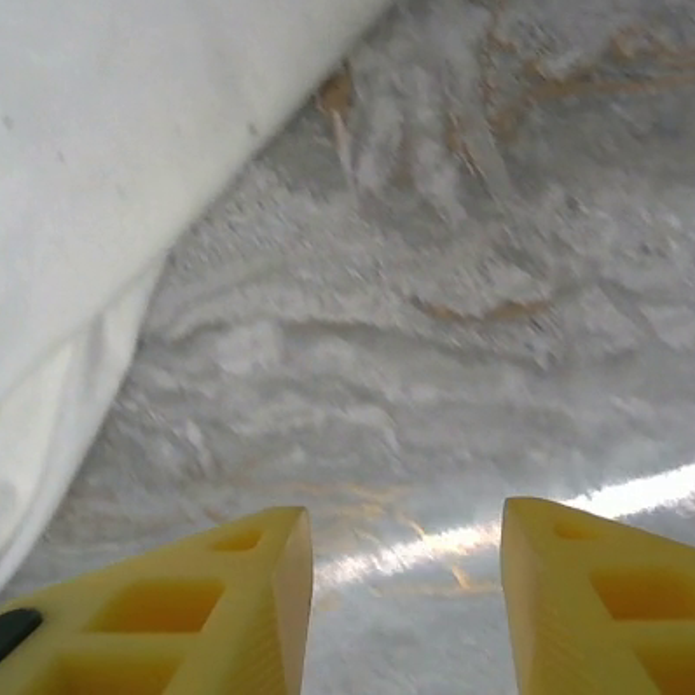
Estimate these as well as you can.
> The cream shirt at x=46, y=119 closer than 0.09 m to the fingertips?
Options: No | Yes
No
